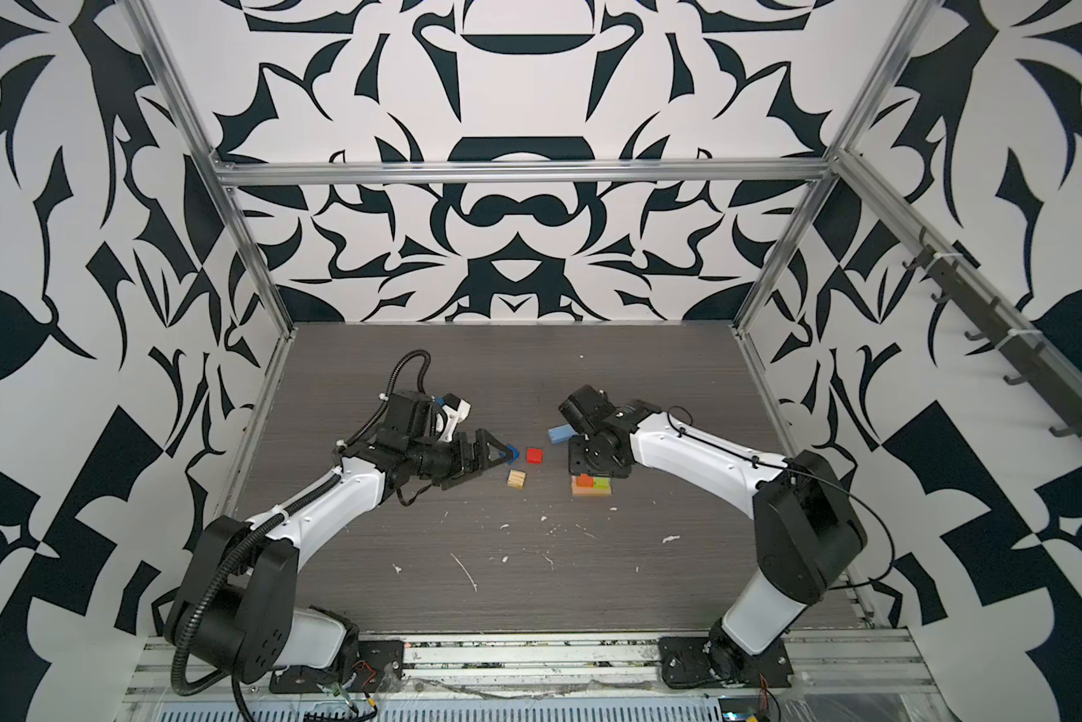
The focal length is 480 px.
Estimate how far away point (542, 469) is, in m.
0.973
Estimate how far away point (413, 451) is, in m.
0.725
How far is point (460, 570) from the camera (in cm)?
85.3
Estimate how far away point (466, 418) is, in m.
0.826
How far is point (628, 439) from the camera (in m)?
0.633
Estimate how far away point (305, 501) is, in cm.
50.6
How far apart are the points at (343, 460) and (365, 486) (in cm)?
5.0
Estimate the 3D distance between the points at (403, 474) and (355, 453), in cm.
7.3
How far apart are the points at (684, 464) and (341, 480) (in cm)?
40.7
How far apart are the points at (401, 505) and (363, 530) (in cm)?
22.4
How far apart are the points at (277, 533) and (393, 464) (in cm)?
19.4
